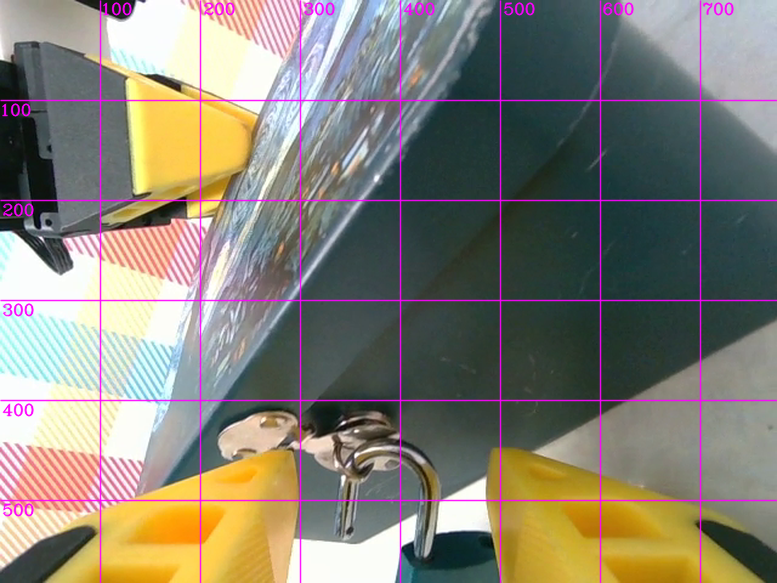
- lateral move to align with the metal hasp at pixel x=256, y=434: Left: 1 inch.
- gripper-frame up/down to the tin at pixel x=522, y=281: Up: 2 inches.
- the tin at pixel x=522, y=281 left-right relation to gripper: Right.
